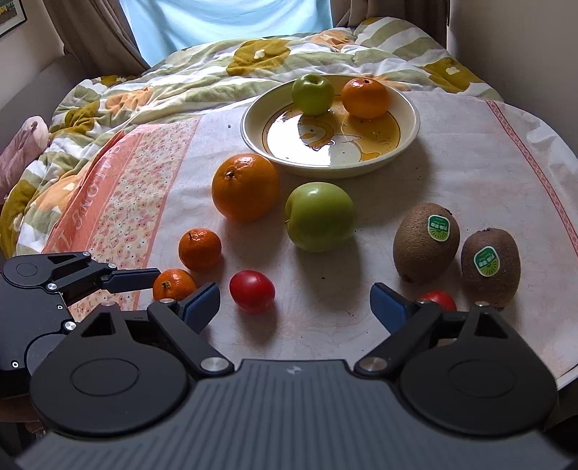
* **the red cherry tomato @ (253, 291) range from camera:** 18.1 centimeters.
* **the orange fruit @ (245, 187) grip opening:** 5.7 centimeters.
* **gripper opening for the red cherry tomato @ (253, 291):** 3.3 centimeters.
